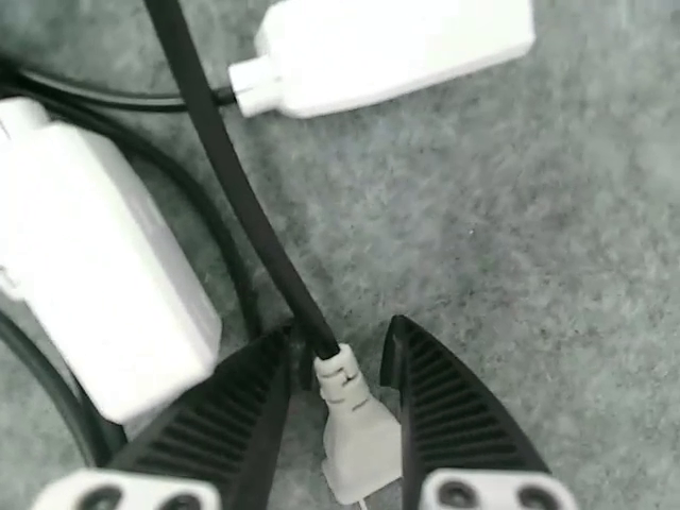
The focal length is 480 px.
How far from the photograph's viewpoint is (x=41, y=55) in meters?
0.109

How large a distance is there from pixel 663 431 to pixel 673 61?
131mm

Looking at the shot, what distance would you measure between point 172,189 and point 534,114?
10.5 cm

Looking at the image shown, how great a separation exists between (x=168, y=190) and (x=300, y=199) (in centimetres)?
3.3

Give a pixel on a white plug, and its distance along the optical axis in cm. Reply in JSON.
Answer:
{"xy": [356, 426], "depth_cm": 12.6}

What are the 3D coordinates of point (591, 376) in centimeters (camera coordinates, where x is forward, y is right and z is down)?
(16.7, 8.8, 4.4)

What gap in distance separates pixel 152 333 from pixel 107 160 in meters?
0.034

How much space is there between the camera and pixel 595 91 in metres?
0.148

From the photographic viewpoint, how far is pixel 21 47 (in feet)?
0.353

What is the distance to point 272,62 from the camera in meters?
0.103

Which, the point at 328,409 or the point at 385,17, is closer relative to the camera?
the point at 385,17

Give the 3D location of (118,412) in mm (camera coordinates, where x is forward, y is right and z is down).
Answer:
(94, -42, 32)

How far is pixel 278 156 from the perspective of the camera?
125 millimetres

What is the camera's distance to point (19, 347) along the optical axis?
11.2 centimetres

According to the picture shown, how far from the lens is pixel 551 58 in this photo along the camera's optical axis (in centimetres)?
14.2

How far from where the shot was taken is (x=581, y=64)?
0.145 metres

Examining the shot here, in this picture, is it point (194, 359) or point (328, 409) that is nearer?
point (194, 359)

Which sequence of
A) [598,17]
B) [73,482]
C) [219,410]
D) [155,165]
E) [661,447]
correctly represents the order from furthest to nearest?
[661,447] > [598,17] > [155,165] > [219,410] > [73,482]
